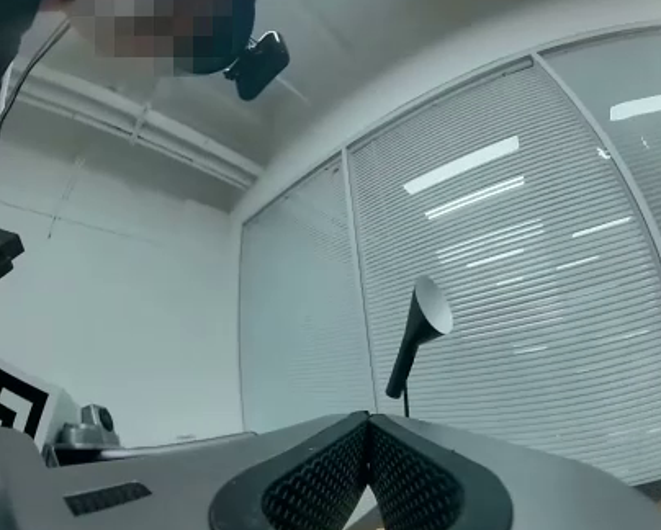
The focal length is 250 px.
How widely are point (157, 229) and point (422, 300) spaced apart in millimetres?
1850

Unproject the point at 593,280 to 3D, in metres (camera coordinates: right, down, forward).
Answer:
(0.746, 0.024, 0.476)

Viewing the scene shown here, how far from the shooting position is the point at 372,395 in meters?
0.87

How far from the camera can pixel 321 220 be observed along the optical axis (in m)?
1.32

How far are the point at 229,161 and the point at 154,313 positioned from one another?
46.04 inches

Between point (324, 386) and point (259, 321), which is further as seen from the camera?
point (259, 321)

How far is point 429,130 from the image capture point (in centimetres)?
101.6

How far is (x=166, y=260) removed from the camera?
5.202ft

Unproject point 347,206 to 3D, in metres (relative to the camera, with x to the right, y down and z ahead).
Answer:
(0.080, -0.286, 1.205)

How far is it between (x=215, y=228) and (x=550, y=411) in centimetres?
224.4

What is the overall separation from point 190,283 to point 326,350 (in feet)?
3.68

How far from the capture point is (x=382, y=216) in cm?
107.2

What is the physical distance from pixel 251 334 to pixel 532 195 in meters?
1.61

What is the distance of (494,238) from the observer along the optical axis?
0.72 m

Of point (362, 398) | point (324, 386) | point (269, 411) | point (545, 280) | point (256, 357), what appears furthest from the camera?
point (256, 357)

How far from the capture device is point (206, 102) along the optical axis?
1.87 m

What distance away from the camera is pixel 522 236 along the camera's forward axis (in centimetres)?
65.4

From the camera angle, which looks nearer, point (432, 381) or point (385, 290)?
point (432, 381)

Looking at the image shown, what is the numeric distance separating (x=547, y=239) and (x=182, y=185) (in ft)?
7.70

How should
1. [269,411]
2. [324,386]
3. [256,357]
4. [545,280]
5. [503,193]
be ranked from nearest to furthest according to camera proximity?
1. [545,280]
2. [503,193]
3. [324,386]
4. [269,411]
5. [256,357]

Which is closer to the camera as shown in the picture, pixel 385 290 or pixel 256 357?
pixel 385 290

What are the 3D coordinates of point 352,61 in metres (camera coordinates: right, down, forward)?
(0.113, -1.508, 1.576)

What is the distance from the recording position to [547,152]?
2.109 ft
